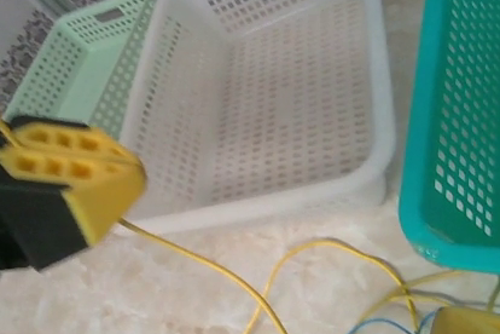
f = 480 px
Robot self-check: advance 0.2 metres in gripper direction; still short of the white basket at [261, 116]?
Yes
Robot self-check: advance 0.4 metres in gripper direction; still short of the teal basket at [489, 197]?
No
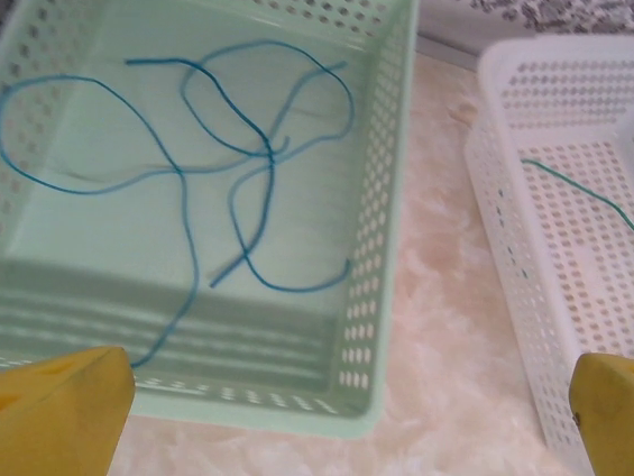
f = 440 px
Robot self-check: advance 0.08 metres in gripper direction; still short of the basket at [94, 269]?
Yes
